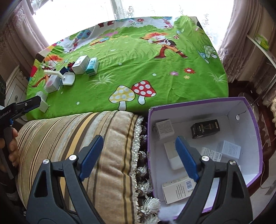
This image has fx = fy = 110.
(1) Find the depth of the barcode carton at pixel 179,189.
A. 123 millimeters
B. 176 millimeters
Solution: B. 176 millimeters
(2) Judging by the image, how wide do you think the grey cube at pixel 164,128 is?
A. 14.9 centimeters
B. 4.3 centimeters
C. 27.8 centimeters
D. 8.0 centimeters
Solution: B. 4.3 centimeters
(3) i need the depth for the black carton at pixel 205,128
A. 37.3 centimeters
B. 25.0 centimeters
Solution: B. 25.0 centimeters
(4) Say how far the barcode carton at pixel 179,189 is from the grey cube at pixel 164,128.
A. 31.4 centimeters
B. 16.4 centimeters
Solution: B. 16.4 centimeters
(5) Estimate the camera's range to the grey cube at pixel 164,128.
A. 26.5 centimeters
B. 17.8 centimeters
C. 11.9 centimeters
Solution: A. 26.5 centimeters
